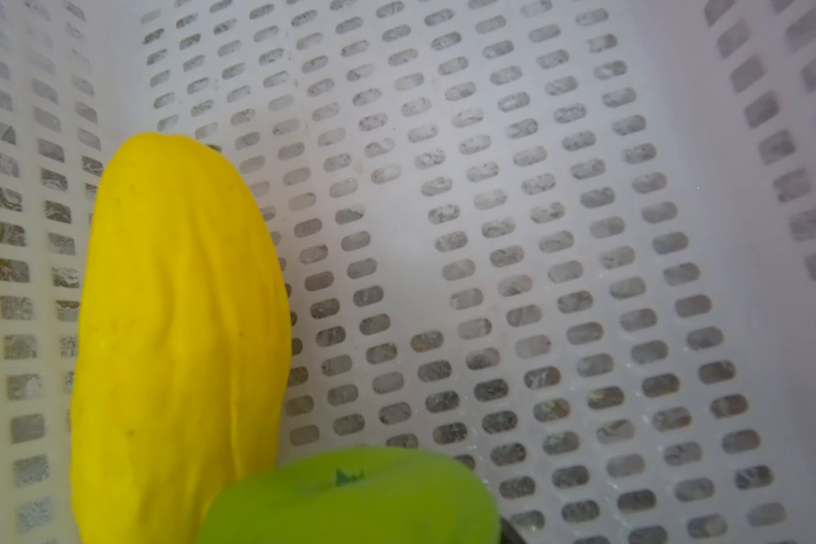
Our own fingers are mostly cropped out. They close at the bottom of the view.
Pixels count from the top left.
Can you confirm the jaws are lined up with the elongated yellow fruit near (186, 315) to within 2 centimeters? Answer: Nope
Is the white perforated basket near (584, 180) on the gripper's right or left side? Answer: Right
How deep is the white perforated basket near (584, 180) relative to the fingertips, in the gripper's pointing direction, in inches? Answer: 2.8 inches
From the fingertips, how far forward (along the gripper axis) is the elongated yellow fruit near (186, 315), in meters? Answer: 0.022 meters
